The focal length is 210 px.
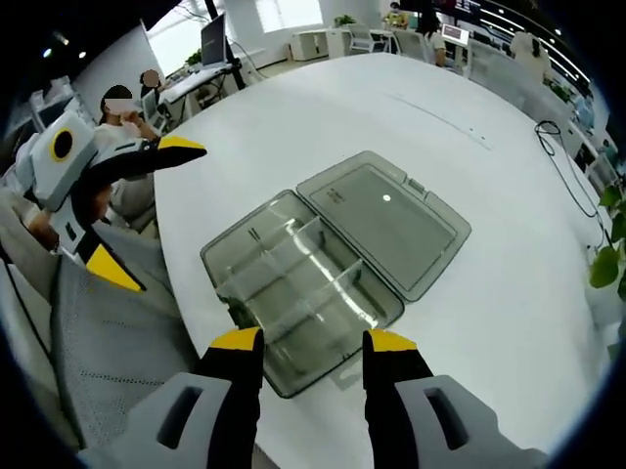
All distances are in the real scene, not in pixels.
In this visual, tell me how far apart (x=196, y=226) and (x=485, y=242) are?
39.5 cm

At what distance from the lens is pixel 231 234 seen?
0.646 feet

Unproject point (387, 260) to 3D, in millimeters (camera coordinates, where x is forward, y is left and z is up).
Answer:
(175, -66, -19)

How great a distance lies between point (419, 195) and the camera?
8.13 inches

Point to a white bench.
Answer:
(509, 323)

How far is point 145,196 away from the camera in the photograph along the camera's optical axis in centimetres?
78.3

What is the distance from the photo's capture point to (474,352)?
13.7 centimetres

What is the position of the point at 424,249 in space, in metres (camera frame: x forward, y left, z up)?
(0.175, -0.104, -0.010)

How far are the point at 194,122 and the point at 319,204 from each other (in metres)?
0.585

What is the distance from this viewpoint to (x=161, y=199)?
32.6cm

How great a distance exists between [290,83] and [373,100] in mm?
303

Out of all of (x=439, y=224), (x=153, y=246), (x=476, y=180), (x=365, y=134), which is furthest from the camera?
(x=365, y=134)

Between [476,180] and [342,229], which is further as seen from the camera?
[476,180]

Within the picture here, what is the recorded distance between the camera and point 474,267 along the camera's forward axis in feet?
0.592

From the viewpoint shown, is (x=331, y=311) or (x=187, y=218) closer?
(x=331, y=311)

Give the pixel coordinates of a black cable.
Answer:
[558,170]

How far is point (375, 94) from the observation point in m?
0.402

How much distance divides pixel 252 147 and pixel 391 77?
511mm

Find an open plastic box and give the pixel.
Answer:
[220, 275]

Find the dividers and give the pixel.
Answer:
[286,256]

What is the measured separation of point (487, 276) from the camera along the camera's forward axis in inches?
6.76
